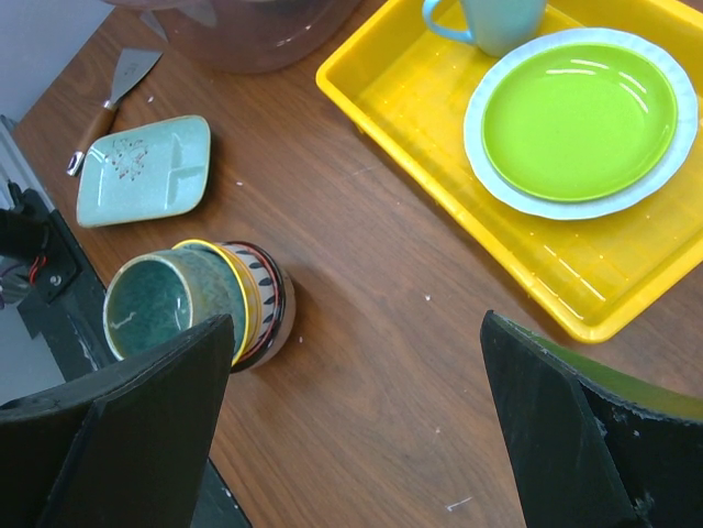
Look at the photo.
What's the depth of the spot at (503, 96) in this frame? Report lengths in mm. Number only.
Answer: 400
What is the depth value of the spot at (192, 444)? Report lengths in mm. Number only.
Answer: 113
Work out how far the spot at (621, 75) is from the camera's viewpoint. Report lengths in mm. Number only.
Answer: 368
